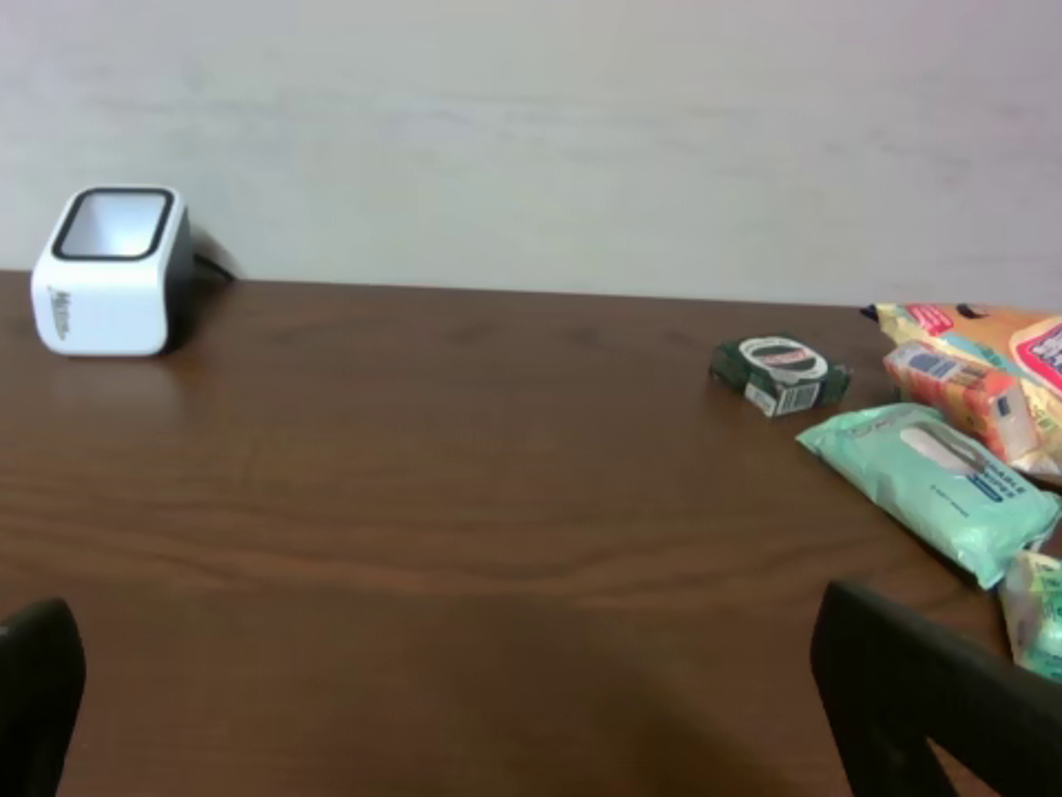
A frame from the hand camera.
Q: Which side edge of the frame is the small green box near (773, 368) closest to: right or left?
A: right
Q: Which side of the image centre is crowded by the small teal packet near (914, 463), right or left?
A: right
